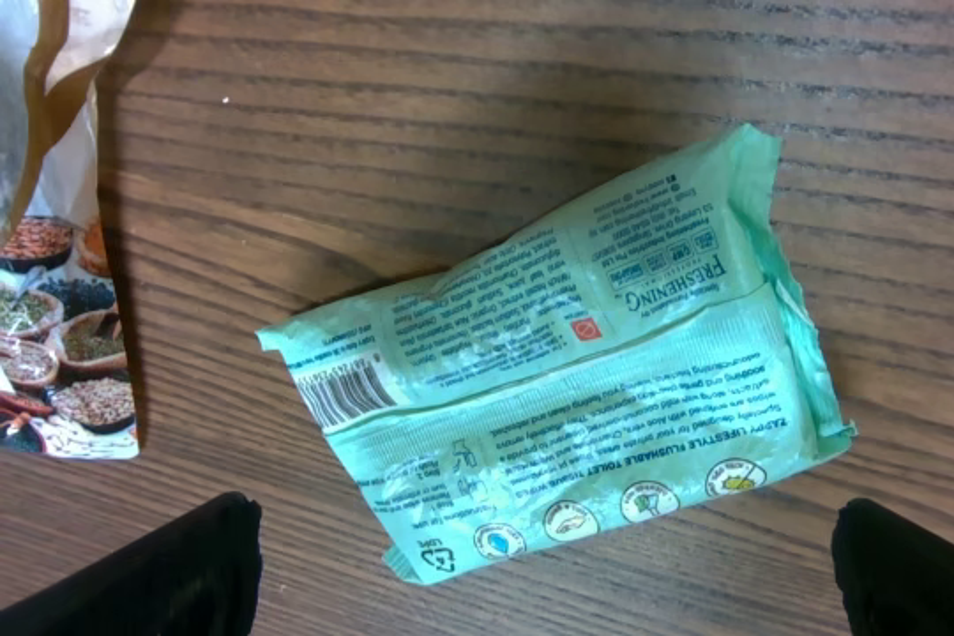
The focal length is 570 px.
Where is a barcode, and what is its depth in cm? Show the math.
Location: (343, 394)
Edge pixels: (336, 365), (354, 417)
Apparent size = √((354 - 336)² + (417 - 365)²) = 55 px
Physical size ≈ 1.3 cm
Distance from the camera = focal length · physical size / apparent size = 570 · 1.3 / 55 = 13.5 cm
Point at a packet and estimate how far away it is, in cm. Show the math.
Location: (571, 387)
Edge pixels: (346, 468), (799, 287)
Apparent size = √((799 - 346)² + (468 - 287)²) = 488 px
Physical size ≈ 11.1 cm
Distance from the camera = focal length · physical size / apparent size = 570 · 11.1 / 488 = 13.0 cm
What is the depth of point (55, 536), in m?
0.19
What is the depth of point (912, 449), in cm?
13.9
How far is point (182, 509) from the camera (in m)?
0.18
